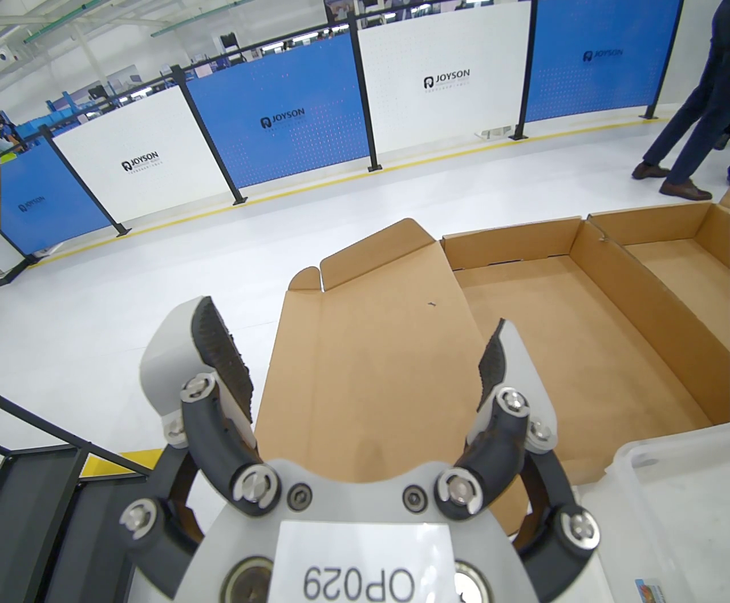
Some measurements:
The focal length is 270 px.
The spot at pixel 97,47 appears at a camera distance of 313.8 centimetres.
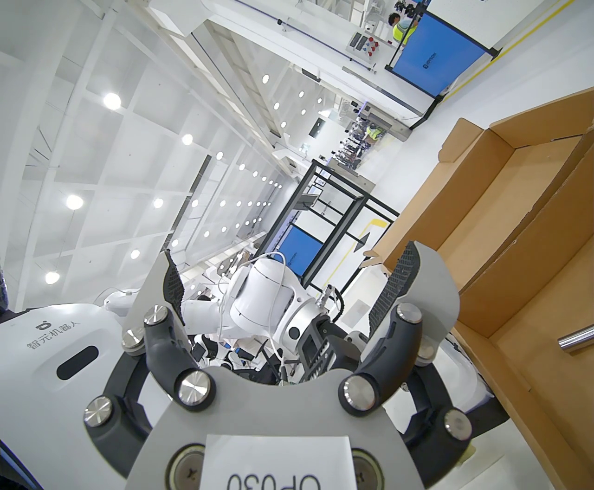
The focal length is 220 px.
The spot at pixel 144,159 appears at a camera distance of 325.4 centimetres.
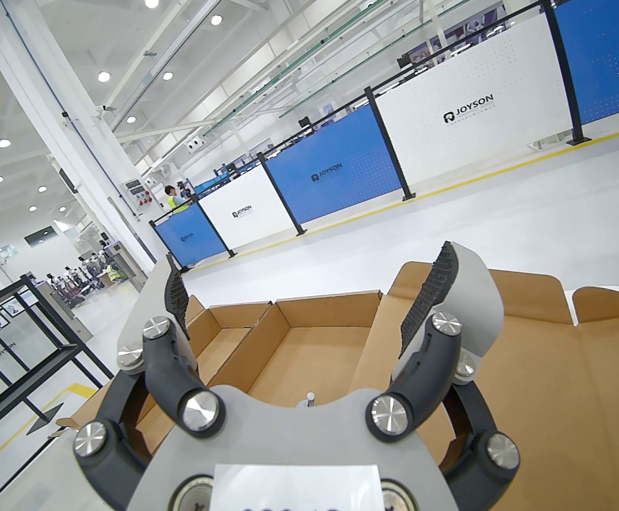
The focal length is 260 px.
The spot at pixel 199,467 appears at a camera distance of 5.6 centimetres.
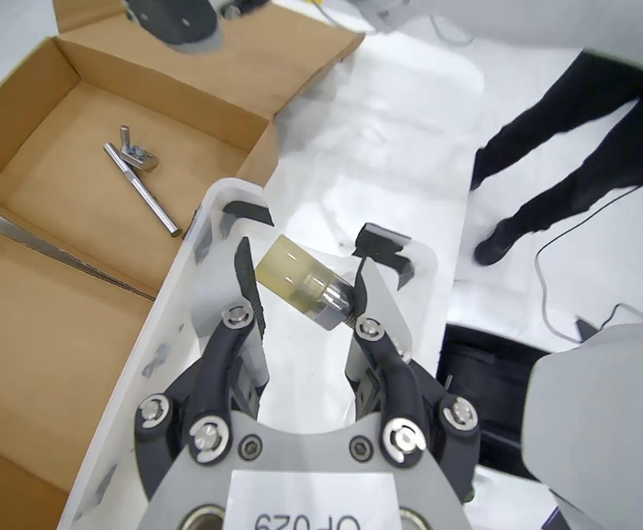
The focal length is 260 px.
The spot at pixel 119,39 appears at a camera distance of 28.7 centimetres.
